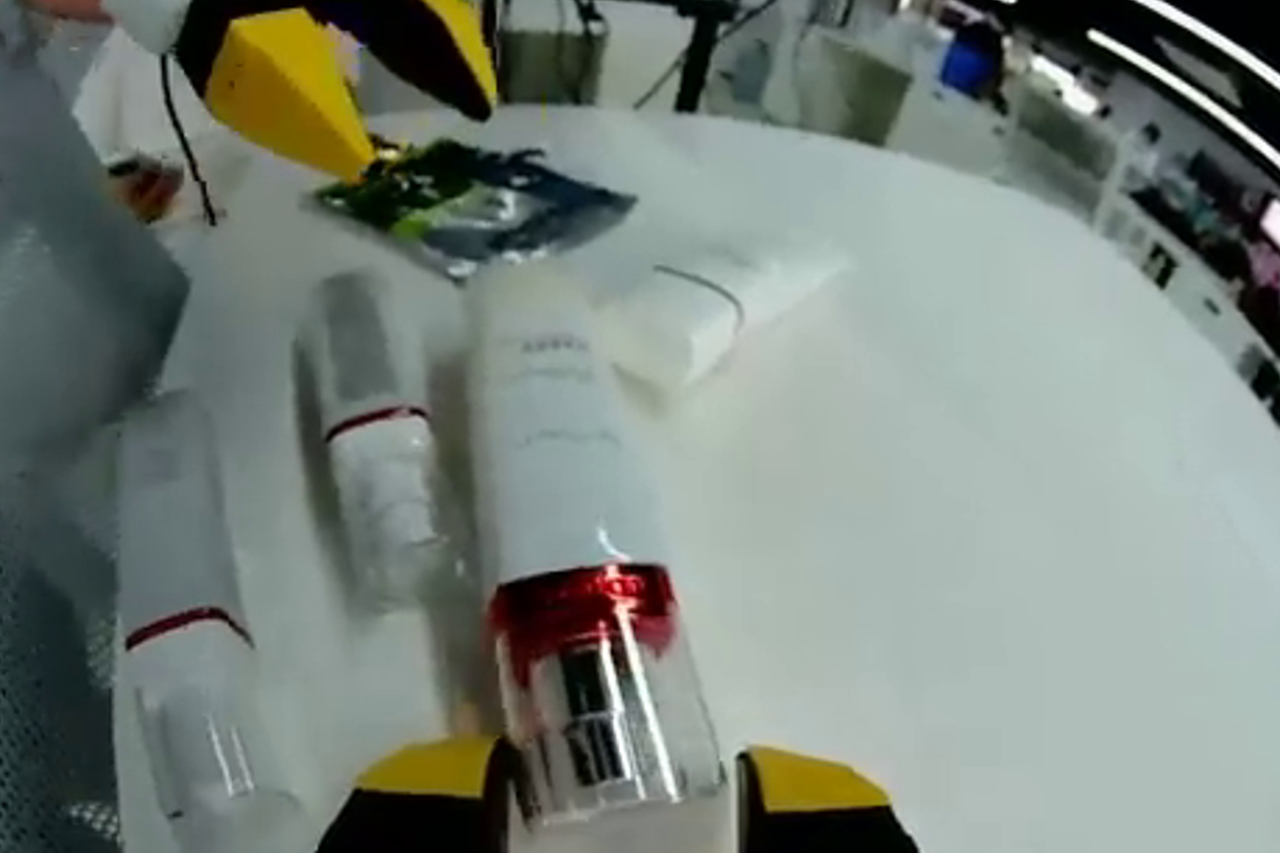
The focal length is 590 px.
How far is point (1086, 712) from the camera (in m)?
0.145
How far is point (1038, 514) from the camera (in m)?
0.204
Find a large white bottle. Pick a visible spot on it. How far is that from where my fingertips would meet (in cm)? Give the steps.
Where the fingertips would meet: pixel (667, 715), depth ≈ 12.8 cm
Large white bottle: pixel (606, 715), depth ≈ 9.7 cm
Forward = object depth − fingertip depth = 9.7 − 12.8 = -3.1 cm
Right of the fingertips ≈ -1.3 cm
Down from the fingertips ≈ -1.3 cm
Distance = √(forward² + right² + down²) = √((-3.1)² + (-1.3)² + (-1.3)²) = 3.6 cm
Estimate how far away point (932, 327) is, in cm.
28.5
